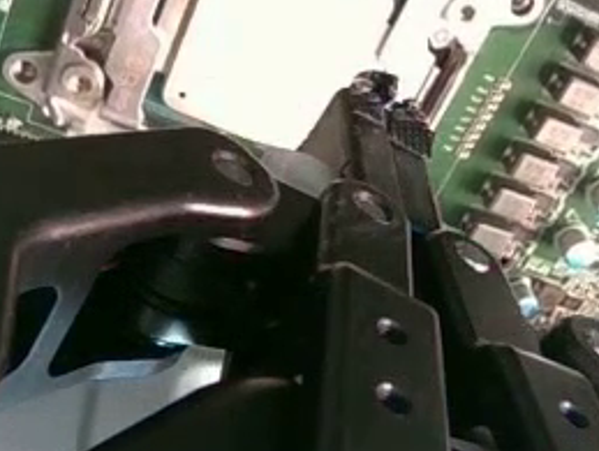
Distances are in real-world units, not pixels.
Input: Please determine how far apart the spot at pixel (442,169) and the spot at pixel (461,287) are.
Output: Estimated: 0.107 m.
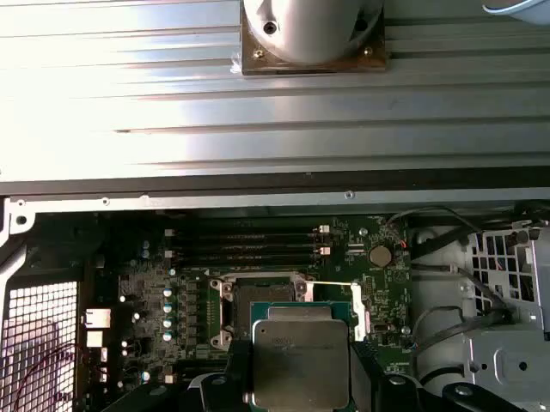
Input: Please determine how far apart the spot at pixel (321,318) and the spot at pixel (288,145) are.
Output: Estimated: 0.241 m.
